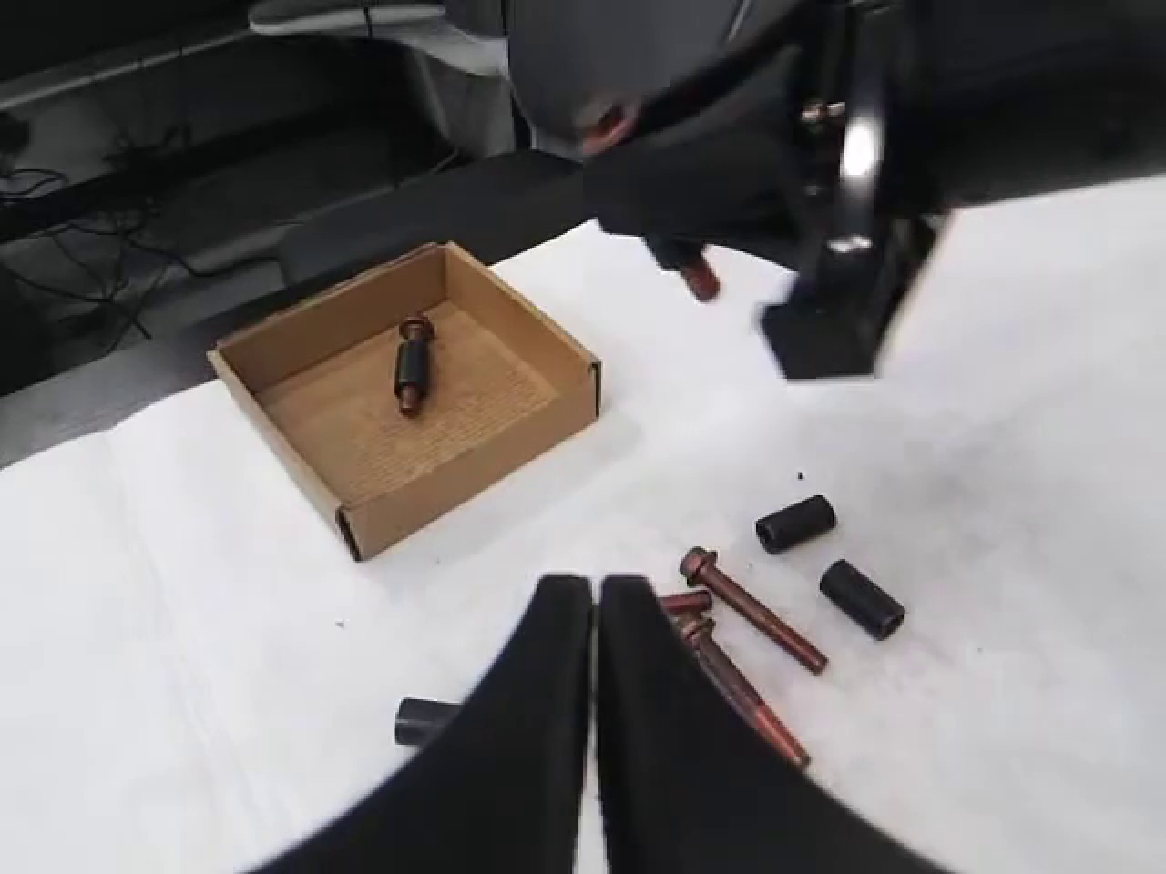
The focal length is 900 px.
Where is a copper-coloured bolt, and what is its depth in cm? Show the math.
Location: (698, 565)
Opposite edges: (688, 554), (813, 673)
Apparent span = √((813 - 688)² + (673 - 554)²) = 173 px
True span ≈ 7.2 cm
Distance = focal length × true span / apparent span = 900 × 7.2 / 173 = 37.5 cm
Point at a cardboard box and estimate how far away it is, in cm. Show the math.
Location: (305, 372)
Opposite edges: (281, 459), (531, 305)
Apparent span = √((531 - 281)² + (459 - 305)²) = 294 px
True span ≈ 15.8 cm
Distance = focal length × true span / apparent span = 900 × 15.8 / 294 = 48.4 cm
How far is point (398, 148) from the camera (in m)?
2.156
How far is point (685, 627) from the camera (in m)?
0.379
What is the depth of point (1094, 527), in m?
0.419
